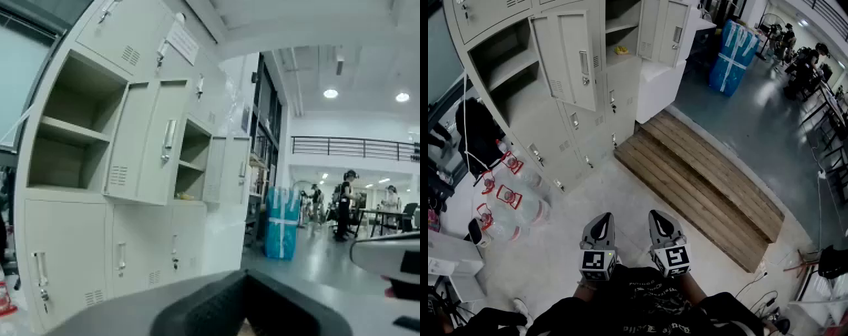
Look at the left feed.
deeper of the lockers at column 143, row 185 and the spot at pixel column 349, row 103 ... spot at pixel column 349, row 103
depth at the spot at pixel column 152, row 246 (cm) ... 69.2
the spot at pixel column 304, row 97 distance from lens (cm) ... 542.8
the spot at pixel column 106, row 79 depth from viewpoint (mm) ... 577
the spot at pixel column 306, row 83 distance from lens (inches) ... 192.5
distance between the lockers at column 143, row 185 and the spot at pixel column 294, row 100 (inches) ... 252.7
